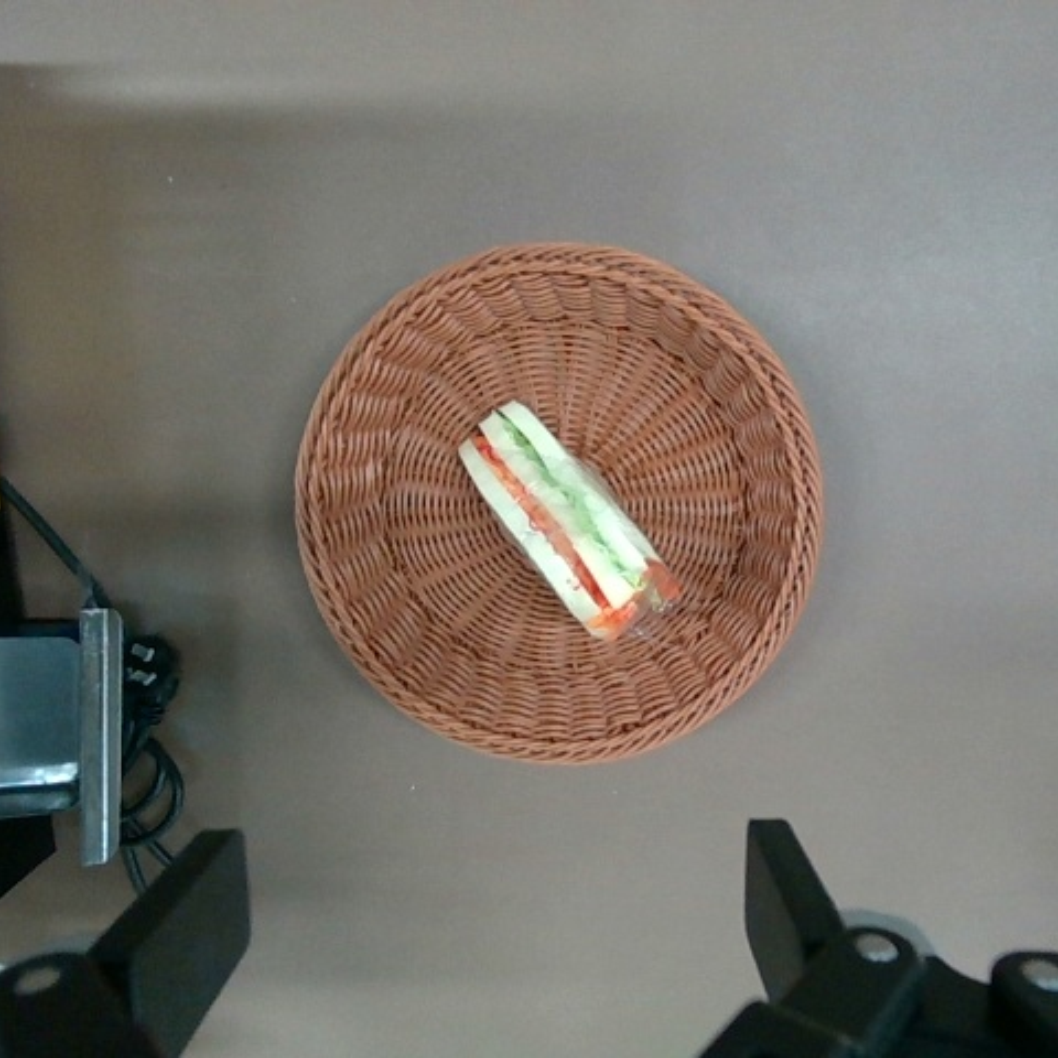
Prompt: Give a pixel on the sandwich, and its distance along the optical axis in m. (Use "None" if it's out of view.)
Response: [567, 525], 0.435 metres

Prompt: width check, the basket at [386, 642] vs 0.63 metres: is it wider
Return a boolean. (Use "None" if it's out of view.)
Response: False

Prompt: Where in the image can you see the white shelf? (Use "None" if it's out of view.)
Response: None

